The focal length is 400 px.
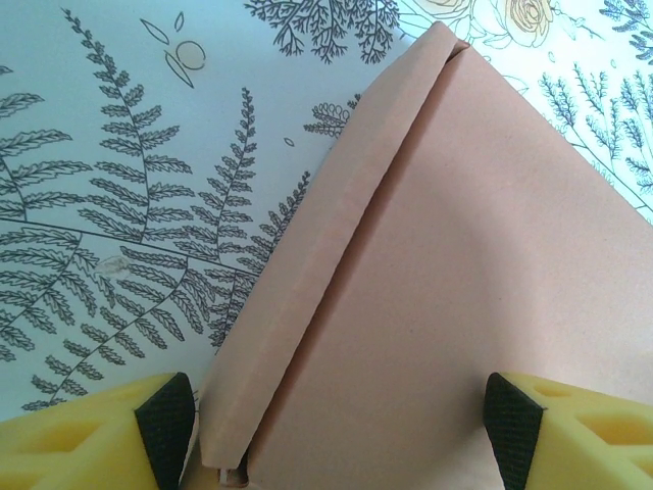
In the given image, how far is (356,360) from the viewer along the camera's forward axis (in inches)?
3.19

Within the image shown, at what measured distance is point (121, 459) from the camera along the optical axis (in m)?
0.065

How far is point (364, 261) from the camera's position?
8.1 centimetres

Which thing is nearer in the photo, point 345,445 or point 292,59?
point 345,445

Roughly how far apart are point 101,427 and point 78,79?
0.257ft

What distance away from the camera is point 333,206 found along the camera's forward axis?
8.0cm

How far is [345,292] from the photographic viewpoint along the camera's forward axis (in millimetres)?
80

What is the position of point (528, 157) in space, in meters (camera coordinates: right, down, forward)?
(0.048, -0.021, 0.096)

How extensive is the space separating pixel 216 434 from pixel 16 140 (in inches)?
3.12

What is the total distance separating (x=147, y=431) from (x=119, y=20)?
0.094 metres

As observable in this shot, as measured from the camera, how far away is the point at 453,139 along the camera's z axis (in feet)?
0.289

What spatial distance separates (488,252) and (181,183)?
7.9cm

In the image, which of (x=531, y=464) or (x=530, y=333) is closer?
(x=531, y=464)

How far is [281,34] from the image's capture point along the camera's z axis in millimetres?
112

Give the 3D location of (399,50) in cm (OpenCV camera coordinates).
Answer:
(2.2, -6.3, 12.7)

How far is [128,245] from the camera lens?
0.327 feet

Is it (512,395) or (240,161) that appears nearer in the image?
(512,395)
